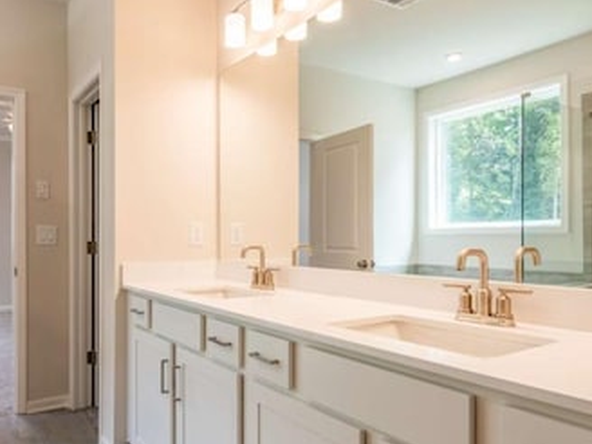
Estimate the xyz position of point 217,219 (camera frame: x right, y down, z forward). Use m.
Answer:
(-0.44, -0.01, 2.47)

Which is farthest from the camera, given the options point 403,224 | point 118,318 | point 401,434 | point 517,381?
point 118,318

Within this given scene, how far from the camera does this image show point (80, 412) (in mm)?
2697

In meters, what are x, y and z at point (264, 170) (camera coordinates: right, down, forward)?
(-0.18, -0.25, 2.31)

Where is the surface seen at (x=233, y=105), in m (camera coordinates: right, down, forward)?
(-0.35, -0.61, 2.43)

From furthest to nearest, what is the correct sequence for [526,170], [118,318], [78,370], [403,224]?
[78,370] > [118,318] > [403,224] > [526,170]

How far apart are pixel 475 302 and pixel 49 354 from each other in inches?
99.6

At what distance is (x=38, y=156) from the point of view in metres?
2.73

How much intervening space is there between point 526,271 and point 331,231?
30.4 inches

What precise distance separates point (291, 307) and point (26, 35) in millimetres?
2502

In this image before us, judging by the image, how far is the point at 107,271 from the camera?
2.20 m

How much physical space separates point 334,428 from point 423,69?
1.20m

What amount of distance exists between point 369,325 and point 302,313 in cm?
21

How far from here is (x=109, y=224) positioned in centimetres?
217

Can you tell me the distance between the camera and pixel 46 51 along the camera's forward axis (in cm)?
279

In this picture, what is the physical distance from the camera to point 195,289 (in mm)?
2065

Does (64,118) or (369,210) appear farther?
(64,118)

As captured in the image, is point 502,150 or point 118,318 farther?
point 118,318

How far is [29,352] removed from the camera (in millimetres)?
2646

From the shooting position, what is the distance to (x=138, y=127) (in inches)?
86.3

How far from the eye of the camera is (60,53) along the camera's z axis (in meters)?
2.85

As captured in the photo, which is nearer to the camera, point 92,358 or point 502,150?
point 502,150

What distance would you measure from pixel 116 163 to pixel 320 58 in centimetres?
104
